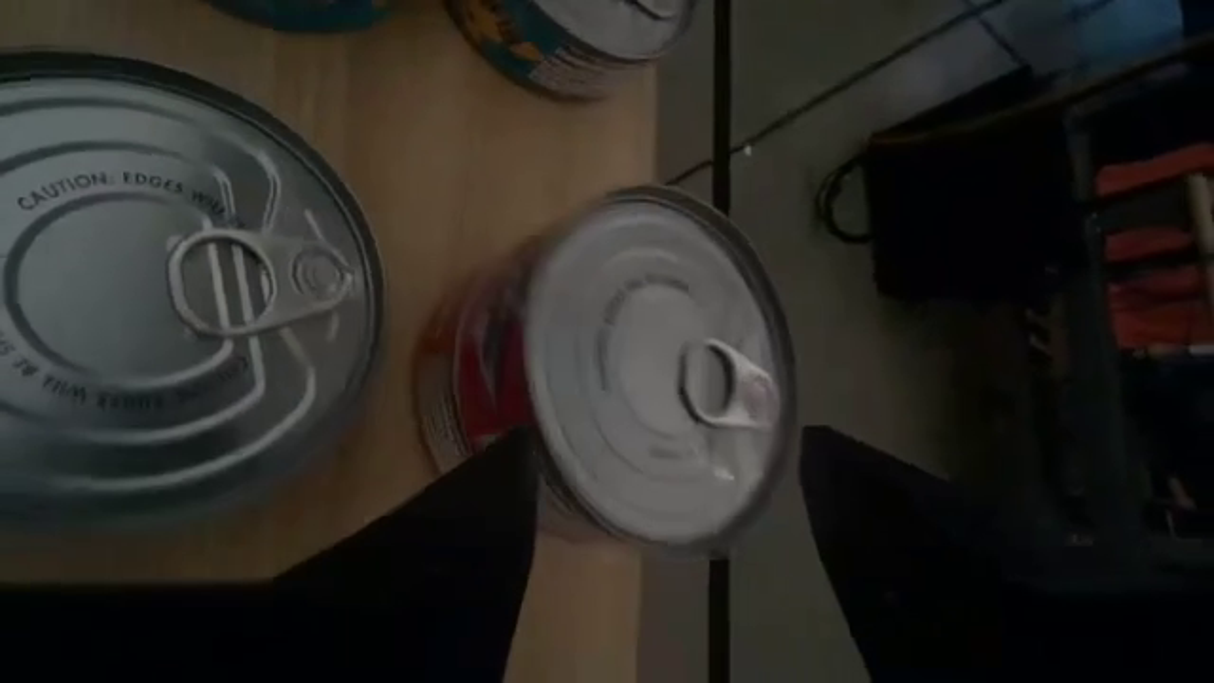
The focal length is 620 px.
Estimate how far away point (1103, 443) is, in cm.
230.6
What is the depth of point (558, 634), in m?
0.184
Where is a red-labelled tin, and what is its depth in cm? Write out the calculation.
Pixel: (636, 370)
Edges: (529, 244), (707, 551)
Apparent size = √((707 - 529)² + (551 - 244)²) = 355 px
Actual size ≈ 7.6 cm
Distance from the camera = focal length × actual size / apparent size = 620 × 7.6 / 355 = 13.3 cm
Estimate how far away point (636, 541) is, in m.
0.124
